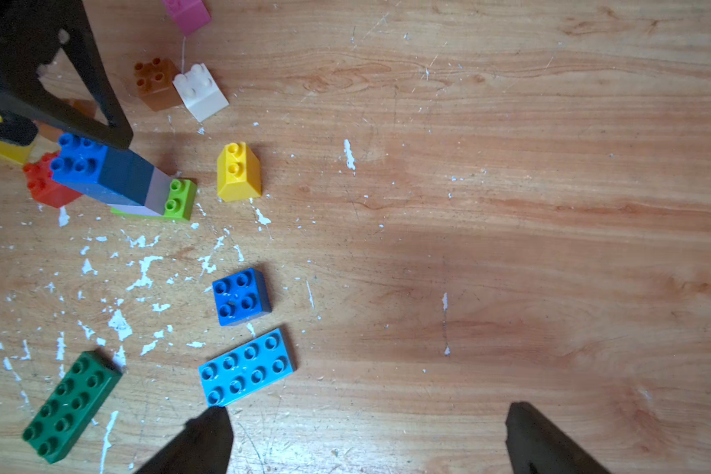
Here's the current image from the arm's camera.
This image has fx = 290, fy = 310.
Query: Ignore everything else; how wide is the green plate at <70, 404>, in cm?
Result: 3.2 cm
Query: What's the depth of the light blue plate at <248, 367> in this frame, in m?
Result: 0.211 m
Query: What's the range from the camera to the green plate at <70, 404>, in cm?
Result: 20.7 cm
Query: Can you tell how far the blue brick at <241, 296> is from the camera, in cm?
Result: 21.3 cm
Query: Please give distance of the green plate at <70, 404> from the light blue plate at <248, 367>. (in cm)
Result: 12.7 cm
